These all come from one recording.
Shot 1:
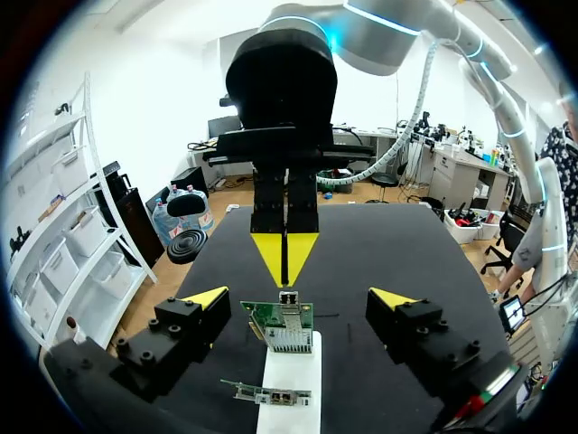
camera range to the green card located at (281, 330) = 17.8 cm
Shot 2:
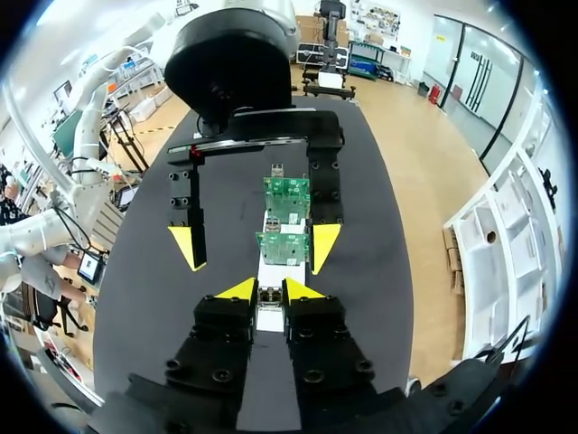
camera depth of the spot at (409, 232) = 111.3 cm
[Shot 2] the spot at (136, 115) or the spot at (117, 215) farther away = the spot at (136, 115)
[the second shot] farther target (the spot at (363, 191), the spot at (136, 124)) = the spot at (136, 124)
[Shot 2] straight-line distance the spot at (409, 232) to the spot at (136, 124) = 374.3 cm
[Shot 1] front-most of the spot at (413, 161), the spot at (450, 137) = the spot at (450, 137)
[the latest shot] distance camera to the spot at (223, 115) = 11.6 cm
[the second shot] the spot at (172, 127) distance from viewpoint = 195.1 cm
